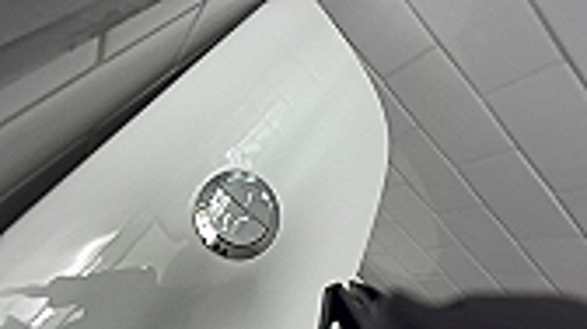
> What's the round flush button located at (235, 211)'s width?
5.9 centimeters.
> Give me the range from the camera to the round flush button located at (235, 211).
21.1 centimeters.
